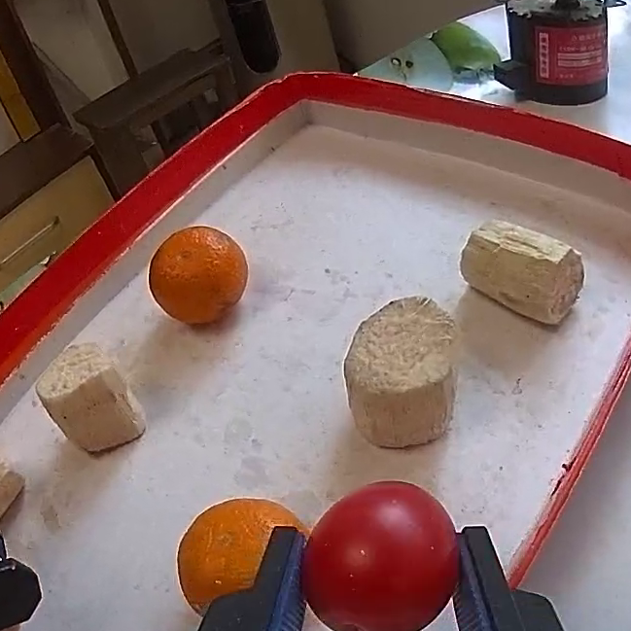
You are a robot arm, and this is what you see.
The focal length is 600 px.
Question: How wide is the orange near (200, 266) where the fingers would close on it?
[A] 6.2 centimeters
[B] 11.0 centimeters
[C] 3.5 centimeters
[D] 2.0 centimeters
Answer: [C]

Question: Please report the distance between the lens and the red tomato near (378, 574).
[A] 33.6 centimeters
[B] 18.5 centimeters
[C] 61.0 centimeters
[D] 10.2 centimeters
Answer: [D]

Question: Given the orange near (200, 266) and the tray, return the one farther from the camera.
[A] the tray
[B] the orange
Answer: [A]

